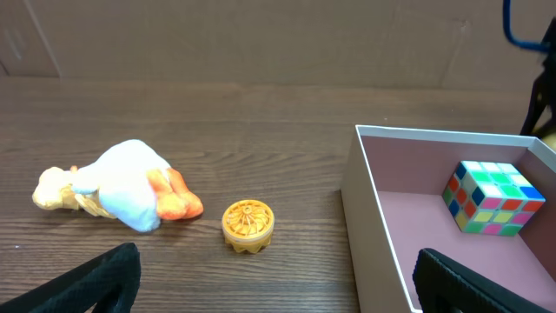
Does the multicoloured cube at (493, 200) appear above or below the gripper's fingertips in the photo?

above

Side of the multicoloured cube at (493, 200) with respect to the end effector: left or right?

right

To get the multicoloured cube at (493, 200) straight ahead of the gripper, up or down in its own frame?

down

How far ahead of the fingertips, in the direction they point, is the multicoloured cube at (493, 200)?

6 in

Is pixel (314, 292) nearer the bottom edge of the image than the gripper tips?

yes

